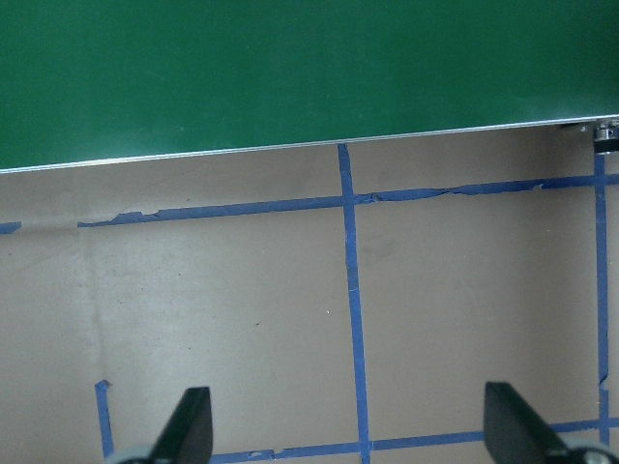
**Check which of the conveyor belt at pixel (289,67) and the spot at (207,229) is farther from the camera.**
The spot at (207,229)

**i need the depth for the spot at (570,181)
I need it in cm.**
42.5 cm

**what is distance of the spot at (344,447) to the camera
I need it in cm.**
44.4 cm

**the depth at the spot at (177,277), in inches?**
16.7 in

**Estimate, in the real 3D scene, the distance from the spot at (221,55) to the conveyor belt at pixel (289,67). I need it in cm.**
5.2 cm

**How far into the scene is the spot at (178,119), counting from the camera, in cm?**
34.1 cm

